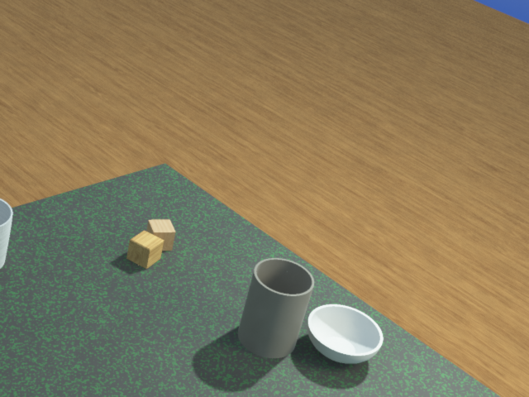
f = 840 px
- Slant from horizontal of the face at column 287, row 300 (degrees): 90
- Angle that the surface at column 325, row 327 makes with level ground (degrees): 41
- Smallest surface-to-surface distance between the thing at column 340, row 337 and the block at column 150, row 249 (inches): 9
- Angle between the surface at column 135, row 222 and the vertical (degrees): 90
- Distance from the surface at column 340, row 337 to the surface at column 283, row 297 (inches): 6
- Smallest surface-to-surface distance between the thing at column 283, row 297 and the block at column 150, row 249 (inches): 6
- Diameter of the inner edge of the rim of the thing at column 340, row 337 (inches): 4
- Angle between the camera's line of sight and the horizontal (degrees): 30
